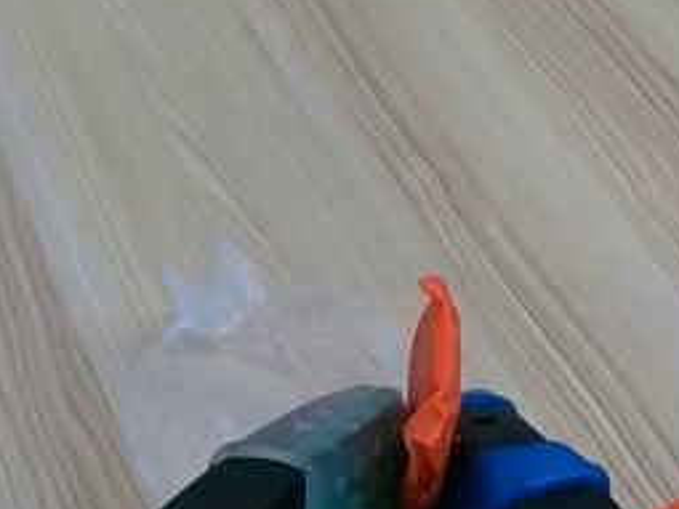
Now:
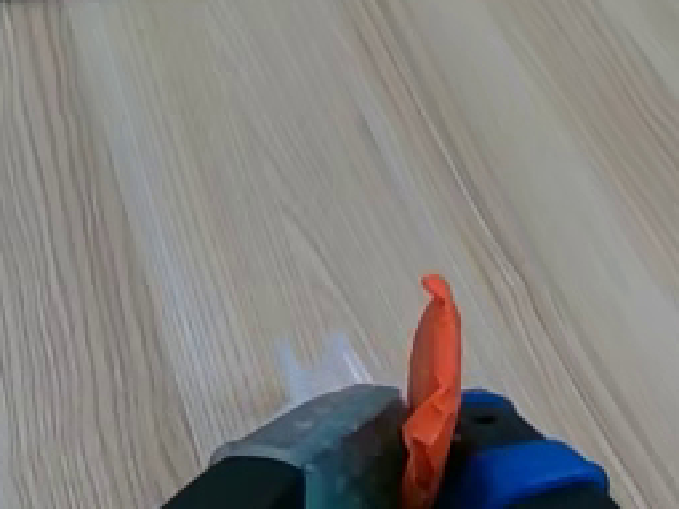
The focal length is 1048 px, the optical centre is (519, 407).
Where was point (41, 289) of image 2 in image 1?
out of view
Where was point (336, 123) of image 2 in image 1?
[218, 29]
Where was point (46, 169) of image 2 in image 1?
out of view
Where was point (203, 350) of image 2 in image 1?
[99, 285]
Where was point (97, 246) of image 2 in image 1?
out of view
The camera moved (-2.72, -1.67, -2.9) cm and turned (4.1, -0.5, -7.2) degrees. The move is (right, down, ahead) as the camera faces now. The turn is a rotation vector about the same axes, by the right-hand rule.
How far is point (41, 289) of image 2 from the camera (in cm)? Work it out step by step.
Match in image 1: out of view, so can't triangulate
Depth: about 51.2 cm
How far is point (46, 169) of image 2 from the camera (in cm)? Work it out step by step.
Match in image 1: out of view, so can't triangulate
Depth: about 55.5 cm
